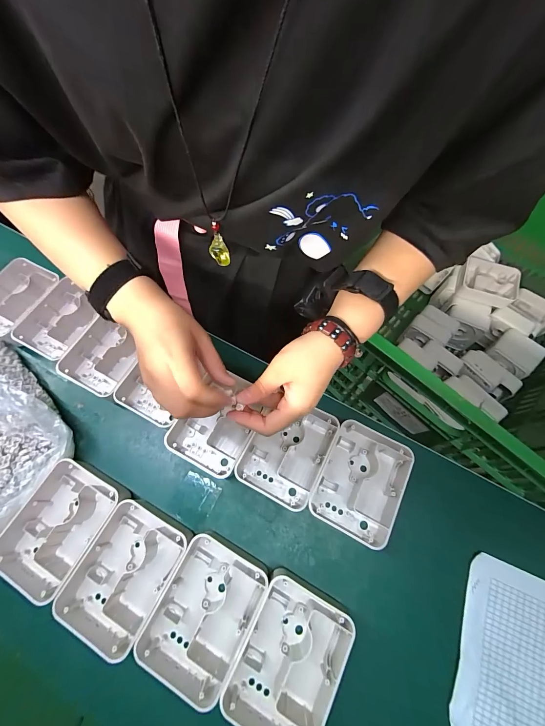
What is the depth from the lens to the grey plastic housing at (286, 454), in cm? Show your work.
Edges: (316, 408), (273, 500)
Real size across the line of sight ≈ 13.7 cm
Apparent size = √((316 - 273)² + (500 - 408)²) = 102 px
Focal length ≈ 300 px
Distance = focal length · real size / apparent size = 300 · 13.7 / 102 = 40.3 cm
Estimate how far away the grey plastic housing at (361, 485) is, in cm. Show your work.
Edges: (383, 435), (343, 532)
Real size across the line of sight ≈ 13.6 cm
Apparent size = √((383 - 343)² + (532 - 435)²) = 105 px
Distance = focal length · real size / apparent size = 300 · 13.6 / 105 = 38.9 cm
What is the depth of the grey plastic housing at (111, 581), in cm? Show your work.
Edges: (161, 518), (79, 640)
Real size across the line of sight ≈ 17.0 cm
Apparent size = √((161 - 79)² + (640 - 518)²) = 147 px
Distance = focal length · real size / apparent size = 300 · 17.0 / 147 = 34.7 cm
